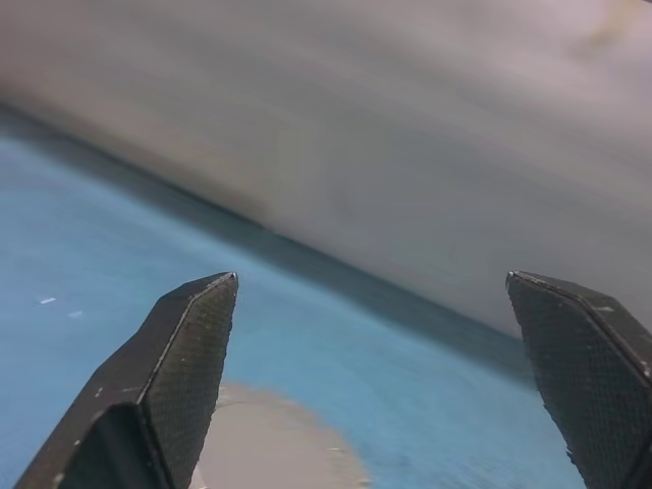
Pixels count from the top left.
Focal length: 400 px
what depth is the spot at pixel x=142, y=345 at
0.068 m.

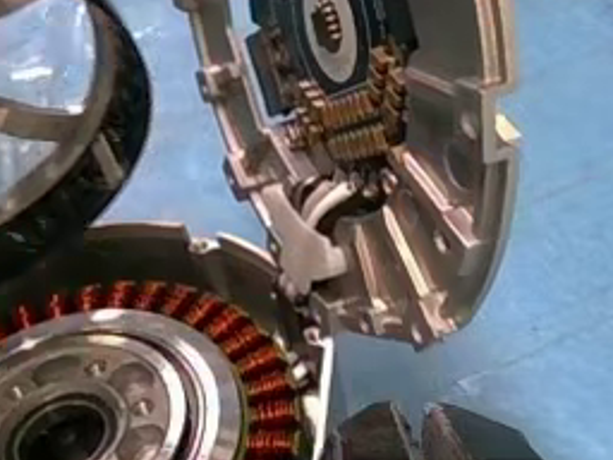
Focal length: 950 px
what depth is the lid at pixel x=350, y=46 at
0.131 m.

